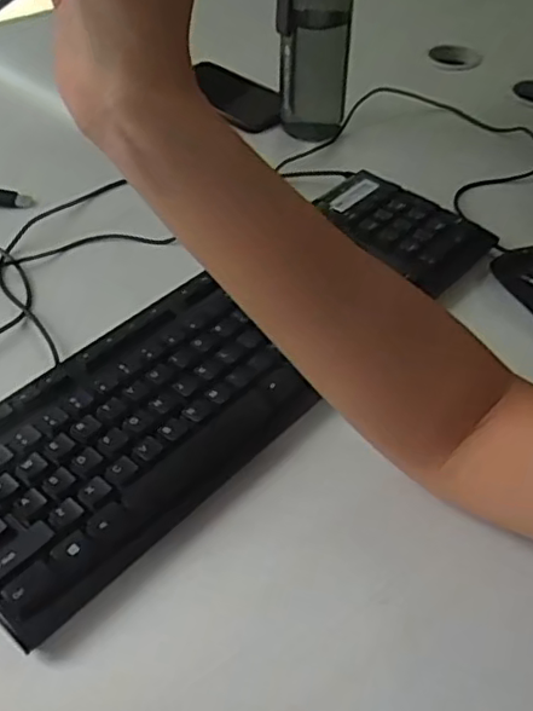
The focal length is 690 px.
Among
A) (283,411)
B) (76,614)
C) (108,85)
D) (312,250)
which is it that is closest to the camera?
(108,85)

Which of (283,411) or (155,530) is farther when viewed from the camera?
(283,411)

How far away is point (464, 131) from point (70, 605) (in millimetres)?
597

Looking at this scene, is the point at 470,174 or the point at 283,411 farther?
the point at 470,174

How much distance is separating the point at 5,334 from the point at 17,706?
26.0cm

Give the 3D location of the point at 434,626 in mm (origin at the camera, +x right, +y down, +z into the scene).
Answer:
(86, 140, 350)

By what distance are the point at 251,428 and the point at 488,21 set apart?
2.966ft

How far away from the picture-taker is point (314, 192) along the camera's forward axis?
0.631 metres

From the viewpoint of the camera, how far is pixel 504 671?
13.05 inches

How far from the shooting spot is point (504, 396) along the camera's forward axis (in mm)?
348

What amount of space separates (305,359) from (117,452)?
126mm

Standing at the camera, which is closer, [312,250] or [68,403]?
[312,250]

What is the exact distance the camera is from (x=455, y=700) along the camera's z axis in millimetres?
326

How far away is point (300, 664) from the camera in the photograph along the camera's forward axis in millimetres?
337

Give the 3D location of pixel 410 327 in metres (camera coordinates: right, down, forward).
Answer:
(0.068, -0.013, 0.330)

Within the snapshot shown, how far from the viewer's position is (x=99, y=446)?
0.393m

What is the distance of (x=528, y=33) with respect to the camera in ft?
3.602

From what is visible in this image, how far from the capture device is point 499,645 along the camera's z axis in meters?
0.340

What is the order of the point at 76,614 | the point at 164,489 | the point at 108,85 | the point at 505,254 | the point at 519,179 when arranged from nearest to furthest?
the point at 108,85 < the point at 76,614 < the point at 164,489 < the point at 505,254 < the point at 519,179

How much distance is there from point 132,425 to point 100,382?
0.040 m

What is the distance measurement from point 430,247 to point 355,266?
230mm

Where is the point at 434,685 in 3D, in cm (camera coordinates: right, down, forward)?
(8.2, 16.1, 33.1)

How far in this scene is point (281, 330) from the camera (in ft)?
1.086
